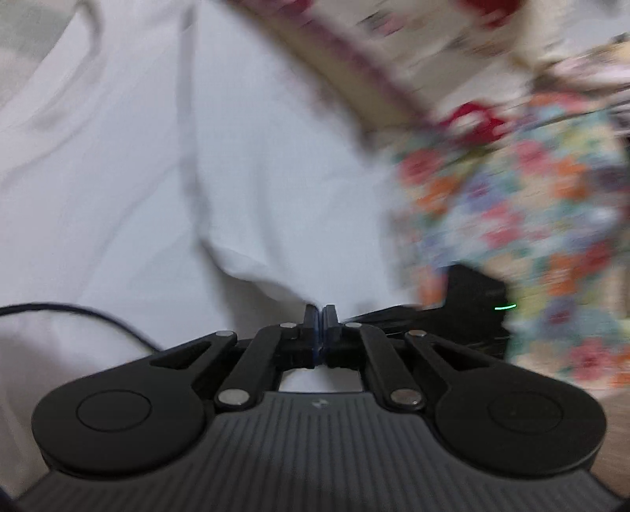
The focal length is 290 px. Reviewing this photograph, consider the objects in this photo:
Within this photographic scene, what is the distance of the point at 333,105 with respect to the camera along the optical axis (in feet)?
2.059

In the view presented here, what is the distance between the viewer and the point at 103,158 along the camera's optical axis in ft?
0.501

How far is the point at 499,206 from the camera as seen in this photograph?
0.845 m

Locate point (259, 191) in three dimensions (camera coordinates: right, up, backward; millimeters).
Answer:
(-59, 53, -288)

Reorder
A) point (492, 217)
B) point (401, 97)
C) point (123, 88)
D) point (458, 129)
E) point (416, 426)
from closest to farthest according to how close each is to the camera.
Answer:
point (416, 426)
point (123, 88)
point (401, 97)
point (458, 129)
point (492, 217)

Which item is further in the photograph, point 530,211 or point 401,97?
point 530,211

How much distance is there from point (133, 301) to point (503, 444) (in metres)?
0.189

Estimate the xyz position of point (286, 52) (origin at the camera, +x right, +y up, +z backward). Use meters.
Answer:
(-0.062, 0.375, -0.485)

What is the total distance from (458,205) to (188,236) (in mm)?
914

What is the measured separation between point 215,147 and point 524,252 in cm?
94.7

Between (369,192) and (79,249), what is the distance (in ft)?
1.849

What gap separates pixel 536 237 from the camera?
30.49 inches

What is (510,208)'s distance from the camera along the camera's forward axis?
0.826m

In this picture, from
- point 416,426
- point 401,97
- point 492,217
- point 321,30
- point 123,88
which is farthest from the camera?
point 492,217

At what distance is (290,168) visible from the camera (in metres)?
0.359

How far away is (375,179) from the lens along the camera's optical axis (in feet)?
2.268

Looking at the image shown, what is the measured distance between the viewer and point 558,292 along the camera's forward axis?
2.369 feet

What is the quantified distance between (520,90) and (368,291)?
778 mm

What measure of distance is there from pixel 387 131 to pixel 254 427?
847mm

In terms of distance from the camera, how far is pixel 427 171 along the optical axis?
93.1cm

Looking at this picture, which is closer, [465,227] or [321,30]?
[321,30]

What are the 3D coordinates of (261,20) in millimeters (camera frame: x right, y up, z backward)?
(-101, 395, -402)

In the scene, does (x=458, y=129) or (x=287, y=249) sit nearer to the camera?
(x=287, y=249)
